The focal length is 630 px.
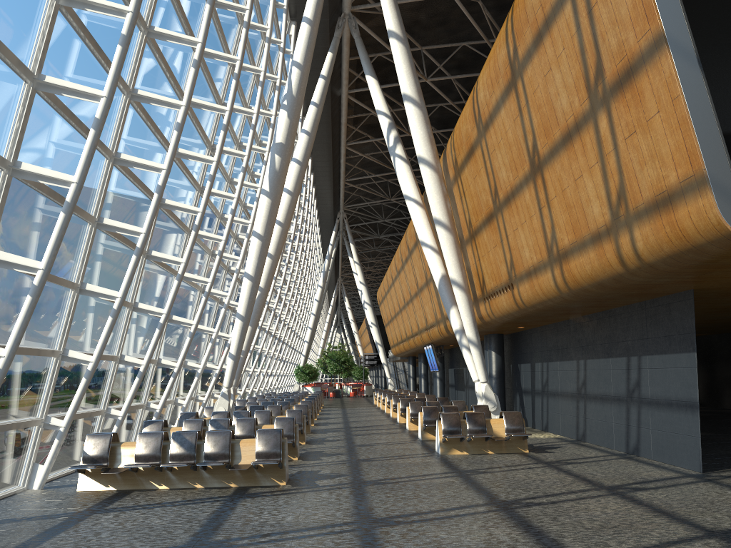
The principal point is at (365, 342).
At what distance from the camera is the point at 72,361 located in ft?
33.5

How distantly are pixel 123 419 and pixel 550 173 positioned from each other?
9.44 metres

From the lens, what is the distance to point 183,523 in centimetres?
748

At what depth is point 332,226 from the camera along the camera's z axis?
5193 centimetres

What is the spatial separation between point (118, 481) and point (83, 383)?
1683 millimetres

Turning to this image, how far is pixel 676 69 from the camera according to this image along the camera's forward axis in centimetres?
682

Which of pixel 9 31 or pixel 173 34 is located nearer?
pixel 9 31

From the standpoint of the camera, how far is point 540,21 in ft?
31.2

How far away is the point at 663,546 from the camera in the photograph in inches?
239

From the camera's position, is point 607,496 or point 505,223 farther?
point 505,223

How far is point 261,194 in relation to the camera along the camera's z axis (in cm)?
1691

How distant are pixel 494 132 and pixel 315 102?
1016 centimetres

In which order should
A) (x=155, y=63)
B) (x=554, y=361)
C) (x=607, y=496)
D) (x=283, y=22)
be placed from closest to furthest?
1. (x=607, y=496)
2. (x=155, y=63)
3. (x=554, y=361)
4. (x=283, y=22)

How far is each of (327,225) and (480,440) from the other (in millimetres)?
40277

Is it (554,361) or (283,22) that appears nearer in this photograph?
(554,361)

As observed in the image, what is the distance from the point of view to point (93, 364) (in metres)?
10.2

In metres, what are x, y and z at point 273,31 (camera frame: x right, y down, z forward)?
(-2.92, -9.91, 20.02)

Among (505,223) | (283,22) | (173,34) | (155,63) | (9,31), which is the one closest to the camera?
(9,31)

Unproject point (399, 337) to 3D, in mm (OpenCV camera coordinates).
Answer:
(2123, -323, 39411)

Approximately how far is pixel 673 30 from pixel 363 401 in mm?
36117

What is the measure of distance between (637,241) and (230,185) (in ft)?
44.4

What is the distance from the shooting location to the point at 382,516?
301 inches

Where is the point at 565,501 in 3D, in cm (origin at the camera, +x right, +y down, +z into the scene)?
(264, 210, 830)
